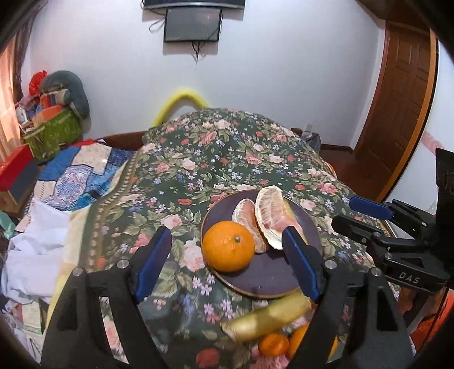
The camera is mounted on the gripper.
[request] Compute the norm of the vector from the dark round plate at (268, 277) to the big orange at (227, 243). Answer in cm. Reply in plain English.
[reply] Best guess: 8.9 centimeters.
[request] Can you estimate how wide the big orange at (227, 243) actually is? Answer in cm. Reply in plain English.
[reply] Somewhere near 6.5 centimeters.
